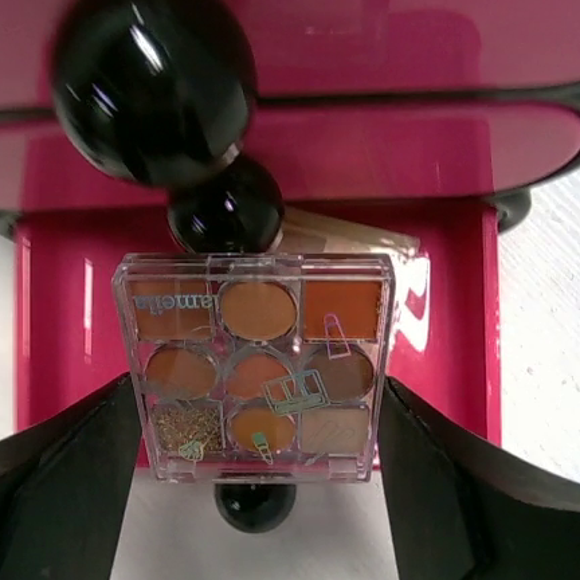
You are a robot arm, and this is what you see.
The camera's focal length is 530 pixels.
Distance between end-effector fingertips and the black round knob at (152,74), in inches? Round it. Around 4 in
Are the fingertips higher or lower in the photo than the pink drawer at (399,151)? Lower
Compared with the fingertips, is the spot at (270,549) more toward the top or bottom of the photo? Bottom
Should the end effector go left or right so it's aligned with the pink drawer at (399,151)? Right
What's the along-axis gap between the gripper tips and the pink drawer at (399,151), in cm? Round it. Around 3 cm
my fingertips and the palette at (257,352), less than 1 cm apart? No
